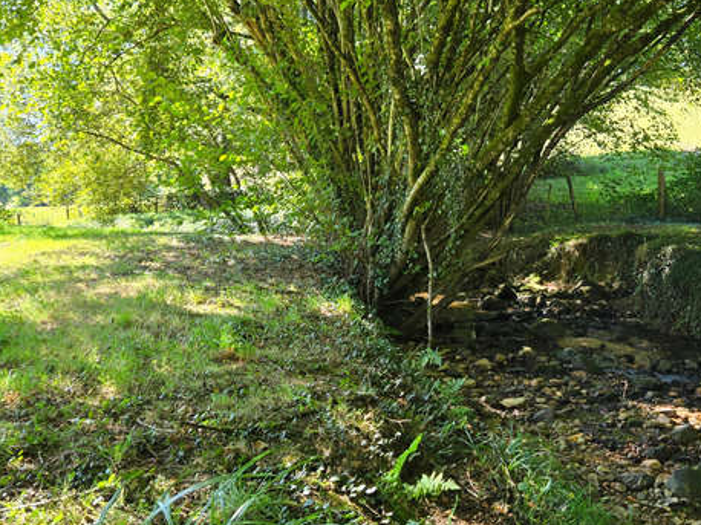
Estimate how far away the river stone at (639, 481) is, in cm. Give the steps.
Opposite edges: (619, 480), (654, 480)
Real span ~ 25.2 cm
Span in pixels = 654 - 619 = 35 px
Focal length ~ 600 px
Distance from the camera = focal length * real span / span in pixels = 600 * 25.2 / 35 = 432.0 cm
